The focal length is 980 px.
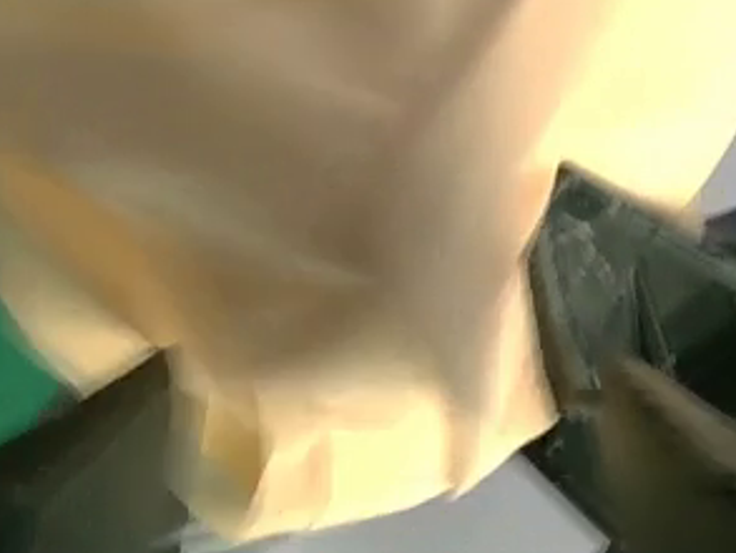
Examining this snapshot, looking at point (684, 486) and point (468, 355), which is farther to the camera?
point (468, 355)

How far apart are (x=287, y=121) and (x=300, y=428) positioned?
0.172 ft

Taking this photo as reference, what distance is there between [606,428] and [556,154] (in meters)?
0.065

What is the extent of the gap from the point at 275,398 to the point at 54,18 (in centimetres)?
6.7

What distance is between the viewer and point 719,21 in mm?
191

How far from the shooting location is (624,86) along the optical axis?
0.188 metres

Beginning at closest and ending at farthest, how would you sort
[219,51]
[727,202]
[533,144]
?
[219,51], [533,144], [727,202]

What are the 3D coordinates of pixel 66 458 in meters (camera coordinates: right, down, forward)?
(-0.030, 0.018, 0.099)

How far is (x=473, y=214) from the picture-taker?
0.521ft

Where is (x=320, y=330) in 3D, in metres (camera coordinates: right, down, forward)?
(-0.007, 0.008, 0.157)

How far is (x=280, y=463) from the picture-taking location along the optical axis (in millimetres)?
168

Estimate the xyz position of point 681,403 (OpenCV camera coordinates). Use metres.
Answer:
(0.038, 0.015, 0.117)

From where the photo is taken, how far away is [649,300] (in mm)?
217

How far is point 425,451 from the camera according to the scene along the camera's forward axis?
0.185 metres

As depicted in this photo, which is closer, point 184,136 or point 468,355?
point 184,136

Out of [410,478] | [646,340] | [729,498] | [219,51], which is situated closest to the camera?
[729,498]

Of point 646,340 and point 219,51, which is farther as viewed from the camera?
point 646,340

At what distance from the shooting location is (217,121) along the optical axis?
0.146m

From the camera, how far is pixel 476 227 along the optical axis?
16.0cm

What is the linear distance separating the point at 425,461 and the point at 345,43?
0.269 ft

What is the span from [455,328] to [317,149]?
4.0 centimetres

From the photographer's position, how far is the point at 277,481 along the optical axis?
0.557 ft
